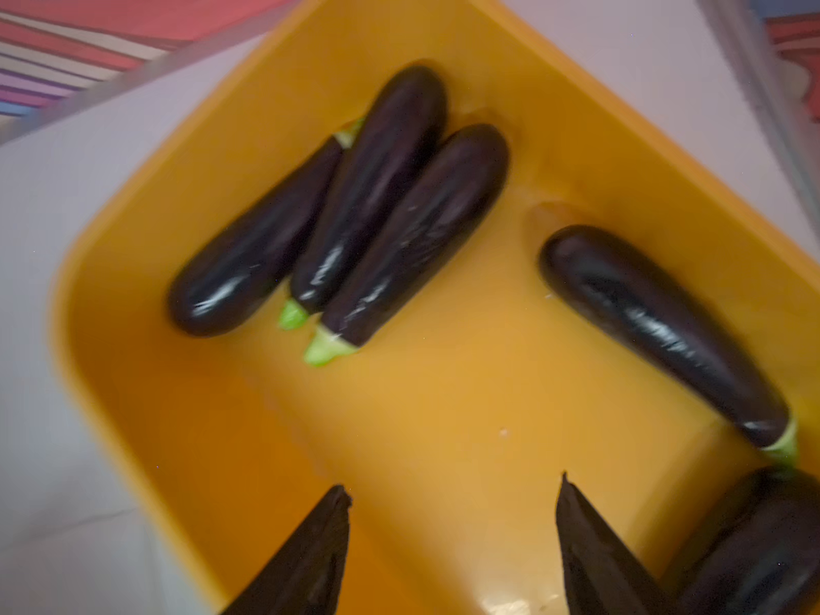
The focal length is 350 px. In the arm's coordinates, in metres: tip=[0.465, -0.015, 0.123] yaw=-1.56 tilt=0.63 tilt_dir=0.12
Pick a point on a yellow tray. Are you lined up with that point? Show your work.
Yellow tray: pixel (487, 395)
Where the gripper would land if lowered straight down: (471, 433)
Offset right in the picture ≈ 0.009 m
Offset up in the picture ≈ 0.020 m
Picture right, in the arm's axes = (cos(yaw), sin(yaw)) = (cos(-1.56), sin(-1.56)) = (0.011, -1.000)
Picture up, in the arm's axes = (-sin(yaw), cos(yaw)) = (1.000, 0.011)
Move = offset right × picture right + offset up × picture up = 0.009 × (0.011, -1.000) + 0.020 × (1.000, 0.011) = (0.020, -0.009) m
New position = tip + move = (0.465, -0.015) + (0.020, -0.009) = (0.485, -0.024) m
Length of the move = √(0.020² + (-0.009)²) = 0.022 m
Lined up (within 0.02 m)? 0.022 ≥ 0.02, so no
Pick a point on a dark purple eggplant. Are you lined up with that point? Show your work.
Dark purple eggplant: pixel (610, 283)
Where the gripper would land if lowered straight down: (471, 433)
Offset right in the picture ≈ 0.068 m
Offset up in the picture ≈ 0.072 m
Picture right, in the arm's axes = (cos(yaw), sin(yaw)) = (cos(-1.56), sin(-1.56)) = (0.011, -1.000)
Picture up, in the arm's axes = (-sin(yaw), cos(yaw)) = (1.000, 0.011)
Move = offset right × picture right + offset up × picture up = 0.068 × (0.011, -1.000) + 0.072 × (1.000, 0.011) = (0.073, -0.067) m
New position = tip + move = (0.465, -0.015) + (0.073, -0.067) = (0.538, -0.082) m
Length of the move = √(0.073² + (-0.067)²) = 0.099 m
Lined up (within 0.02 m)? 0.099 ≥ 0.02, so no
